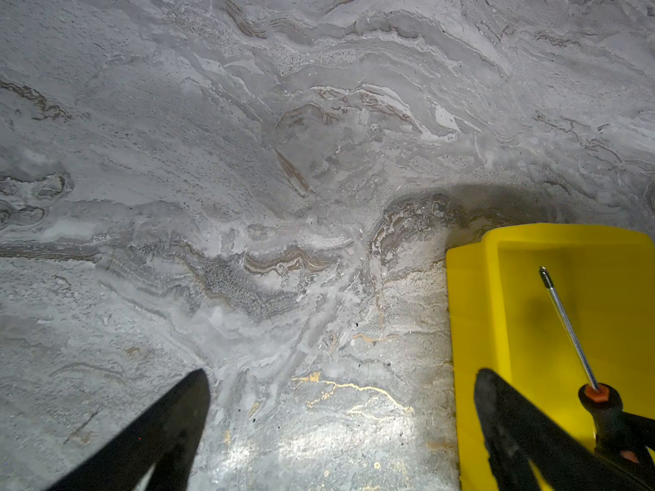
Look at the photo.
Input: What's the range from the camera to the point at (59, 262)? I need it in centimetres. A rough figure will do.
Output: 24 centimetres
Input: From the camera, how far is the point at (526, 331)? I need it in centimetres. A rough figure will do.
Output: 28 centimetres
Input: In this picture, how far from the camera is the point at (297, 142)? I need it in centimetres. A rough figure will do.
Output: 27 centimetres
Input: How far does the camera sit from the point at (580, 46)? I need it in centimetres. A rough figure will do.
Output: 34 centimetres
Input: Is the point at (178, 348) at less than 10 centimetres from the camera?
Output: No
Input: how far the point at (297, 142) from the point at (59, 262)
I need it in centimetres. A rough figure will do.
Output: 22 centimetres
Input: depth from camera for the point at (594, 86)
I need it in centimetres. A rough figure will do.
Output: 33 centimetres
